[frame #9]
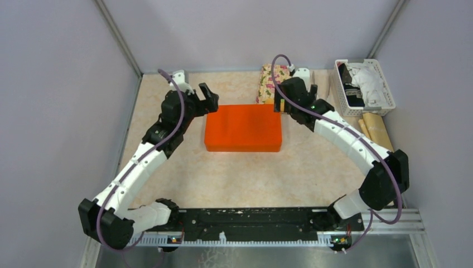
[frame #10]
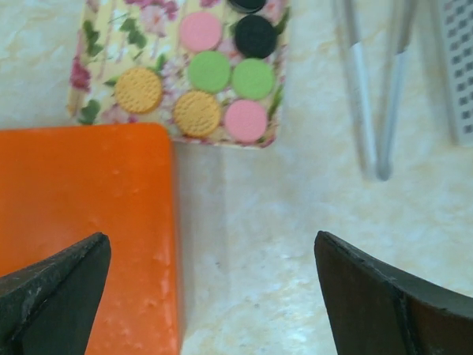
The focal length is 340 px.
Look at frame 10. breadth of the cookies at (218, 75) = 4.3 centimetres
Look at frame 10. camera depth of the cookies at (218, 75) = 35.3 centimetres
